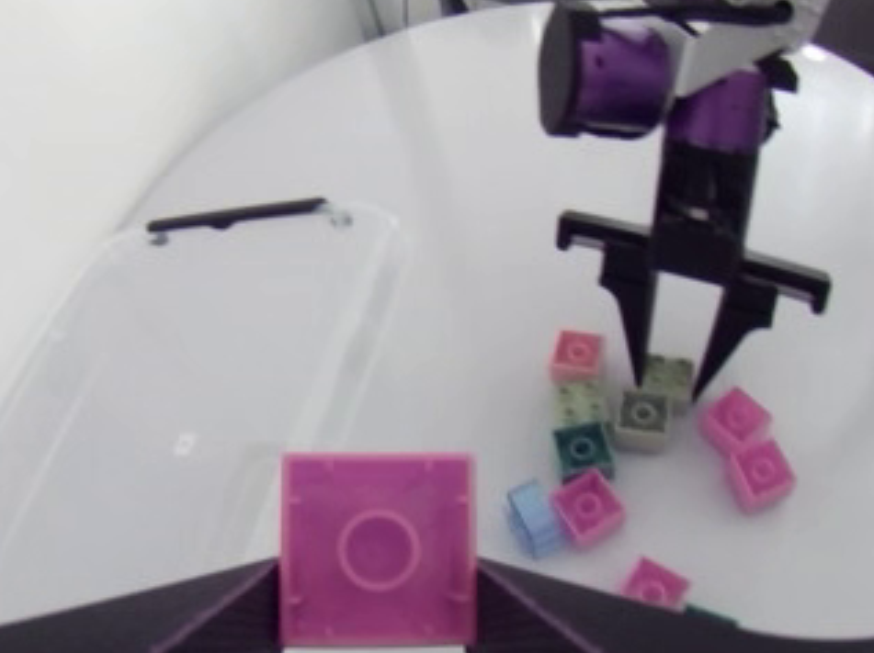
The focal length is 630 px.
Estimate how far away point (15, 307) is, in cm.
58.9
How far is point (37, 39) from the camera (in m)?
0.546
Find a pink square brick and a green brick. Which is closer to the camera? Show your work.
Pink square brick: pixel (379, 508), depth ≈ 9.7 cm
Green brick: pixel (580, 442), depth ≈ 34.5 cm
Compare the depths: 9.7 < 34.5
Closer to the camera: pink square brick
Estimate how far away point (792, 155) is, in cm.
46.3
